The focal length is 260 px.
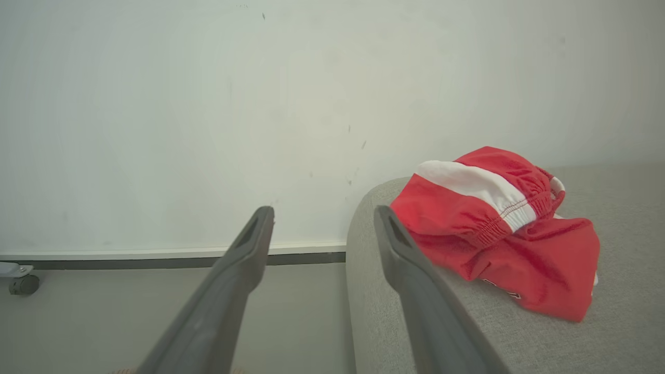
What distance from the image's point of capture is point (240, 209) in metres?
0.619

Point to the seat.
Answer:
(613, 322)

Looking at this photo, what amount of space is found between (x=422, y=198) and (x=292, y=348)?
0.435 m

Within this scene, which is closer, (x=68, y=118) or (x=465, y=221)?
(x=465, y=221)

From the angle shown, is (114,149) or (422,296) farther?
(114,149)

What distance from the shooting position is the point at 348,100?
49.8 cm

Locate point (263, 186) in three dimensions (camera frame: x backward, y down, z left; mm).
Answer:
(-590, -49, 162)

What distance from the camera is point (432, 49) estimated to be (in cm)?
45.2

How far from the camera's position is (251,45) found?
44.7 cm

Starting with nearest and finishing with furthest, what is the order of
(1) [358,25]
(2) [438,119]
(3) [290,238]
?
1. (1) [358,25]
2. (2) [438,119]
3. (3) [290,238]

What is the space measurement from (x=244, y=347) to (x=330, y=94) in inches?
21.68

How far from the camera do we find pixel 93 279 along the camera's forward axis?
68.6 cm

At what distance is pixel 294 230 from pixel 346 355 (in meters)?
0.311

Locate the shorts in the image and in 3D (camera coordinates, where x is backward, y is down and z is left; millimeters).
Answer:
(499, 229), at (-193, 17, -130)

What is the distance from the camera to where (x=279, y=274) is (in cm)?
69.1

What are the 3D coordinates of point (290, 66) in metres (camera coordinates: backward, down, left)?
(-0.466, -0.264, 0.080)

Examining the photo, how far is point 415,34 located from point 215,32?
1.175 ft

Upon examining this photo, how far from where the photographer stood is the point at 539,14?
1.372 ft

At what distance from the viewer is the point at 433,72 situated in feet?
1.550
